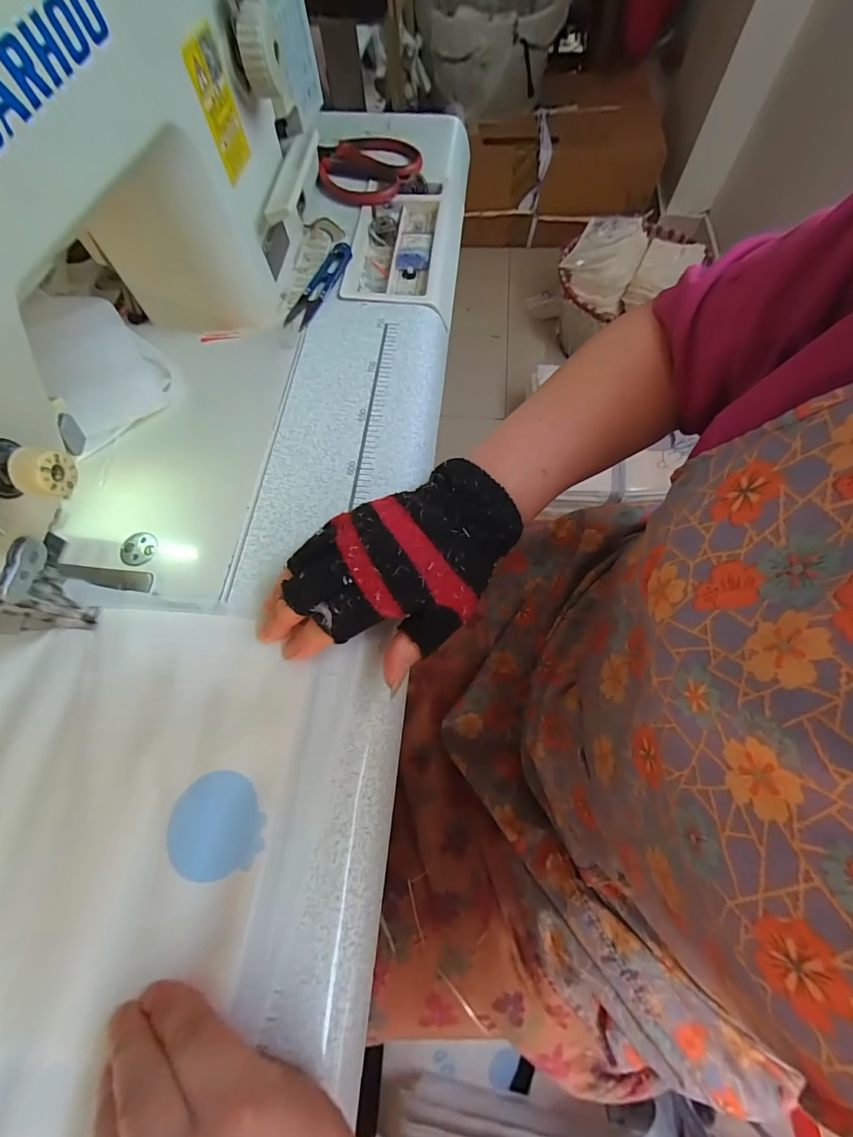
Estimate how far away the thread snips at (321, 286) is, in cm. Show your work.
Edges: (343, 241), (284, 327)
Real size: about 9.4 cm
Apparent size = sqrt((343 - 284)^2 + (327 - 241)^2) = 104 px
Focal length: about 430 px
Depth = focal length * real size / apparent size = 430 * 9.4 / 104 = 38.9 cm
